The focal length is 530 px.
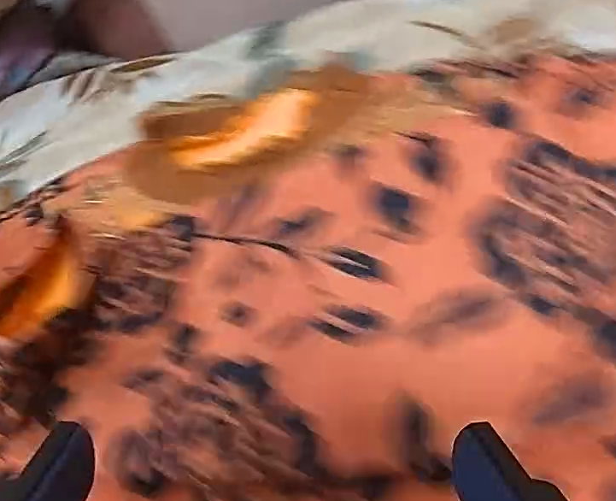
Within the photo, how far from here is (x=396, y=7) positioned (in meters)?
0.32

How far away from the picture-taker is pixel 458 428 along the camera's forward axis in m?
0.14

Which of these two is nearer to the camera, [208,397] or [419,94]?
[208,397]

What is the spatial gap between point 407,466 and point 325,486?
2.5cm

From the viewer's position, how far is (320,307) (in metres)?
0.17

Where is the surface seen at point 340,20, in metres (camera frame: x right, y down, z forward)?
(0.024, -0.156, 0.333)

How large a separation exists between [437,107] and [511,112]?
0.04 metres

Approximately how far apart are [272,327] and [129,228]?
0.09 m

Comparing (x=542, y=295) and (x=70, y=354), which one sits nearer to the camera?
(x=542, y=295)

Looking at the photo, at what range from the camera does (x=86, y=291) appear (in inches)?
8.30

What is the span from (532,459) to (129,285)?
0.534 feet

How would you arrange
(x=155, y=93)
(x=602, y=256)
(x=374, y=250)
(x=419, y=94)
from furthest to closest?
(x=155, y=93)
(x=419, y=94)
(x=374, y=250)
(x=602, y=256)

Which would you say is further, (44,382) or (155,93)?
(155,93)

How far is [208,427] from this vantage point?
0.16 m

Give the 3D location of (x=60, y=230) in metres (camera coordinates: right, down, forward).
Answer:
(-0.118, -0.010, 0.232)

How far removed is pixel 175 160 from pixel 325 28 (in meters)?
0.15

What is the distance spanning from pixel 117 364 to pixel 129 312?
2.2 cm

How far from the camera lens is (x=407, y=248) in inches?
6.91

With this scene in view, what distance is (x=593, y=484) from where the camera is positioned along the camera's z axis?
0.12 m

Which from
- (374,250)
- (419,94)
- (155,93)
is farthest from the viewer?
(155,93)

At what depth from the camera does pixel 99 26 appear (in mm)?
450

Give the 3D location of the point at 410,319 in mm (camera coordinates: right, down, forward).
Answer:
(32, 21, 160)

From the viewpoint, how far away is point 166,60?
0.39 metres
